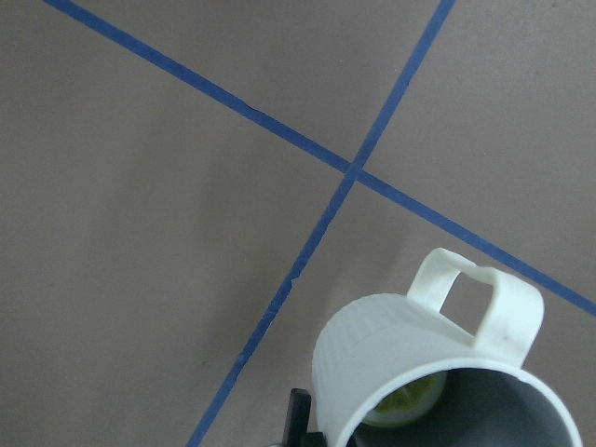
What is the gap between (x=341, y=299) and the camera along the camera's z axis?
1.199ft

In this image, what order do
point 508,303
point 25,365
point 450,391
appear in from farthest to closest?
point 25,365 → point 450,391 → point 508,303

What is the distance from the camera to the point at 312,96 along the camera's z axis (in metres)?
0.34

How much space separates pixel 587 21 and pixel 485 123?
10.9cm

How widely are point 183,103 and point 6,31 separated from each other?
0.456 ft

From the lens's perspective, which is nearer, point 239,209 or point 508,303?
point 508,303

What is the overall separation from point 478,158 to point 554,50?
10.0cm

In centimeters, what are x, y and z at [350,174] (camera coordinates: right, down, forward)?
(4.2, -4.1, 34.7)

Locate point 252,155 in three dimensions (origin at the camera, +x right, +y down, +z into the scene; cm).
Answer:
(-3.6, -5.5, 34.2)

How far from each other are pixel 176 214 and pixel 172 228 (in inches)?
0.47

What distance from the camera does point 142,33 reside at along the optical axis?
0.32 meters

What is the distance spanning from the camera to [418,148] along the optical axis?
0.35 meters

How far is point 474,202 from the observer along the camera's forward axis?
1.167ft

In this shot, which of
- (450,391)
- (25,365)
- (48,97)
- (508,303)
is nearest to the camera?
(508,303)

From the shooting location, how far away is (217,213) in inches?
13.72

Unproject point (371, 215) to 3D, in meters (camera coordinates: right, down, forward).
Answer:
(0.059, -0.009, 0.354)

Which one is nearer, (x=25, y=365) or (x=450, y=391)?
(x=450, y=391)

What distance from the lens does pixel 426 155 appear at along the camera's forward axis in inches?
13.67

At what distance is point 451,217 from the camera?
357 mm

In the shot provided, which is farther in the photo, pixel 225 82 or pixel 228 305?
pixel 228 305

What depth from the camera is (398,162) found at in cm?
34.7

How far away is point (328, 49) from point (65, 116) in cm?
20.7

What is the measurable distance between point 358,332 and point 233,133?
21.4 centimetres
